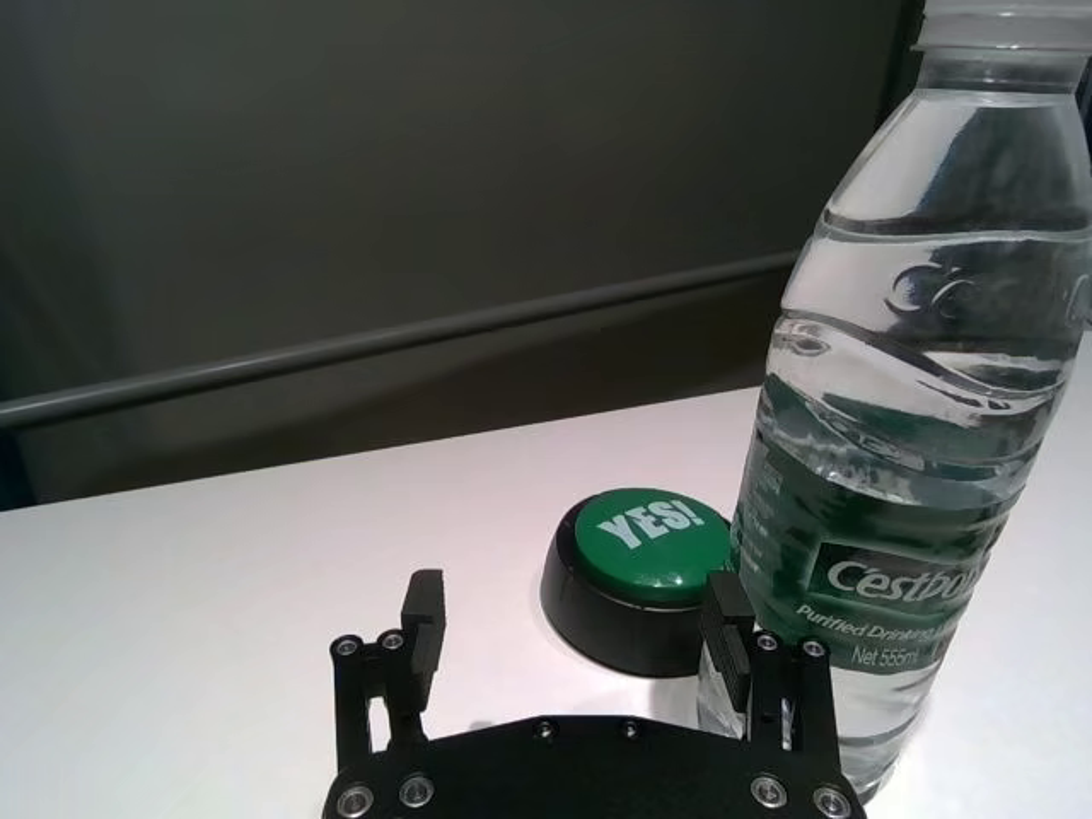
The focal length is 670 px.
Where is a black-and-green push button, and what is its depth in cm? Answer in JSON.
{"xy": [635, 553], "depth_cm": 26.1}
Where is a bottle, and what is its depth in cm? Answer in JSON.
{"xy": [923, 348], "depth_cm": 12.8}
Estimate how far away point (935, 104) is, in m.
0.12
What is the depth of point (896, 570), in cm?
15.1
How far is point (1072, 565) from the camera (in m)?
0.32
